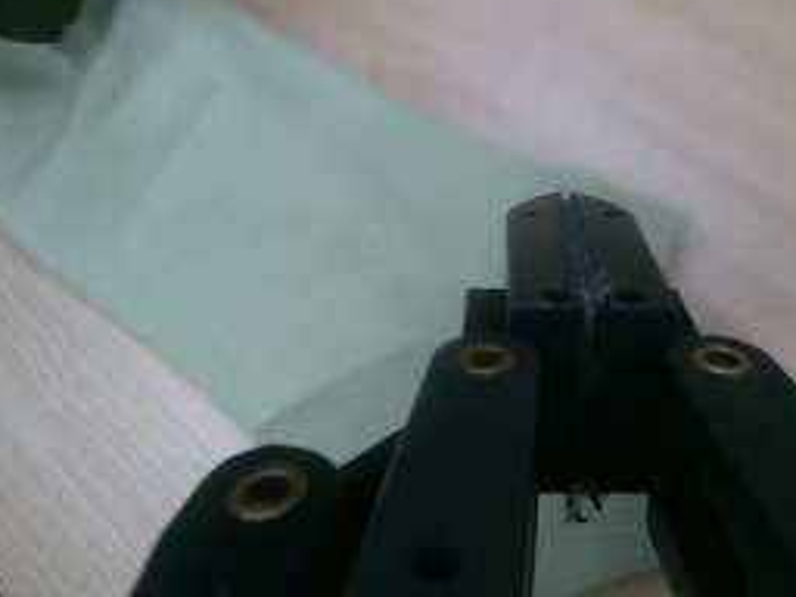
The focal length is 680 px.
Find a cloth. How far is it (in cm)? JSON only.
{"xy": [256, 206], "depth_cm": 15.4}
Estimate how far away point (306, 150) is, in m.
0.159
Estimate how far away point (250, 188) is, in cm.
15.6
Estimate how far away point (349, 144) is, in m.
0.159
